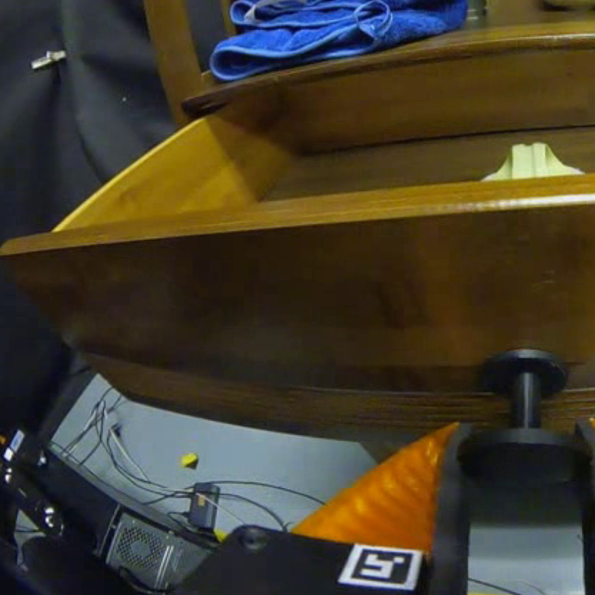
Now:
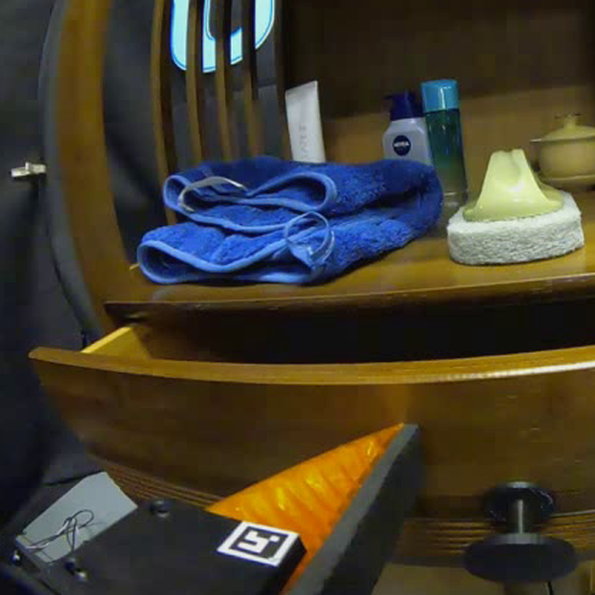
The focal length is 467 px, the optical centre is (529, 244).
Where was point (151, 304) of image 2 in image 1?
[226, 92]
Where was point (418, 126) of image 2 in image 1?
out of view
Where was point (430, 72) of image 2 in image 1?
out of view
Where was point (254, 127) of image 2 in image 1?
out of view
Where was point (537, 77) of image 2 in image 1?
out of view
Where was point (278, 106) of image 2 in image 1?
out of view
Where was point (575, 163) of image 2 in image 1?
out of view
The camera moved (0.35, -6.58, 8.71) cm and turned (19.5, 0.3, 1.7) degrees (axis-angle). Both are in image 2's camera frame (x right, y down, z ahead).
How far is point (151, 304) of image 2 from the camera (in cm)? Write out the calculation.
Same point in image 1: (226, 92)
Lens distortion: too large to triangulate
Estimated depth ≈ 21.2 cm
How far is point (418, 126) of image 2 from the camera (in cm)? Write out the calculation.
Same point in image 1: out of view, so can't triangulate
Estimated depth ≈ 47.1 cm
